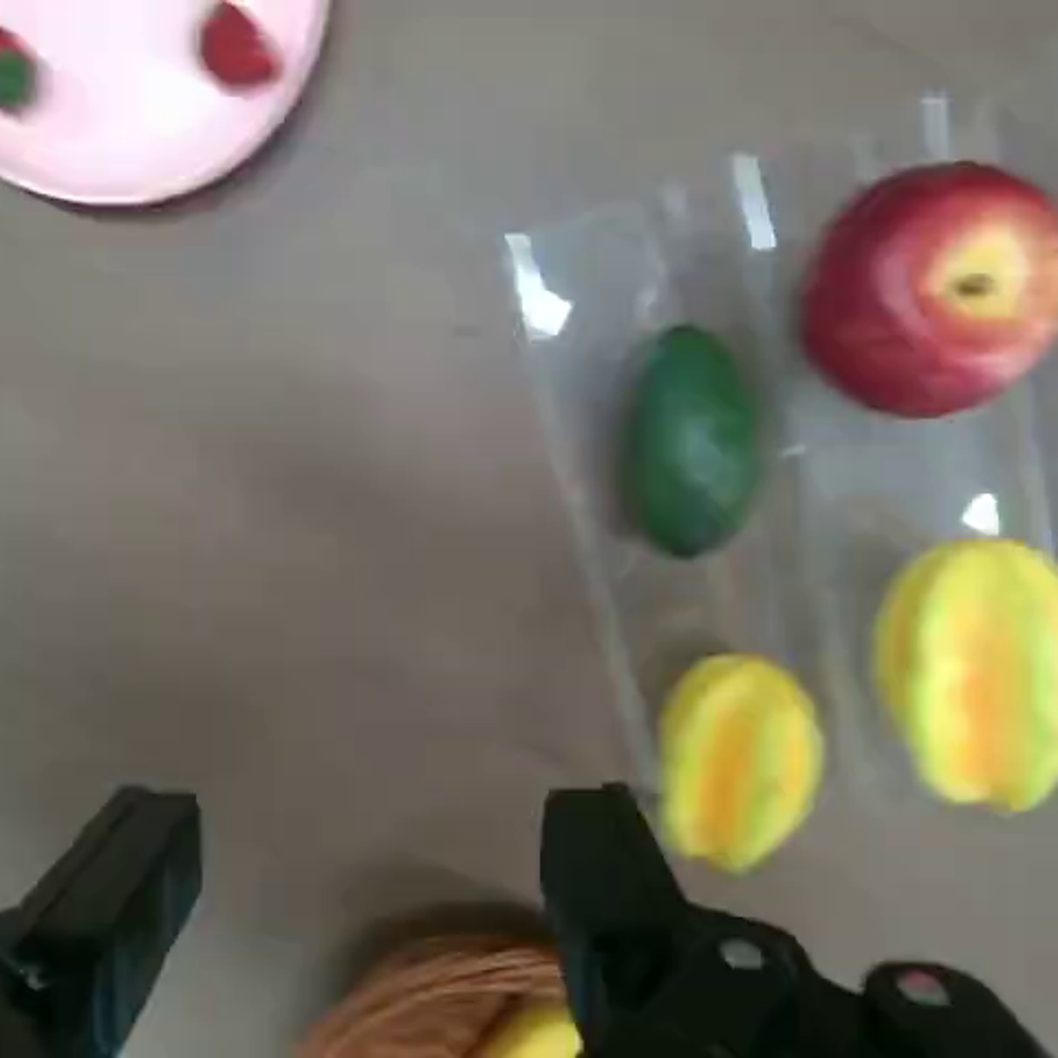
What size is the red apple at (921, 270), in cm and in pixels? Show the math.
True span ≈ 7.6 cm
Opposite edges: (852, 201), (1023, 372)
Apparent span = √((1023 − 852)² + (372 − 201)²) = 242 px
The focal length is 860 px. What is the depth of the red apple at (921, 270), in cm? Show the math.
Depth = focal length × true span / apparent span = 860 × 7.6 / 242 = 27.0 cm
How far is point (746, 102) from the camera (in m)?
0.390
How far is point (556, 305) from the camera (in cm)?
41.2
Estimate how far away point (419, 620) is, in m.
0.451
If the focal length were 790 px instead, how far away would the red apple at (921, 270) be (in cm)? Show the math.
Depth = focal length × true span / apparent span = 790 × 7.6 / 242 = 24.8 cm
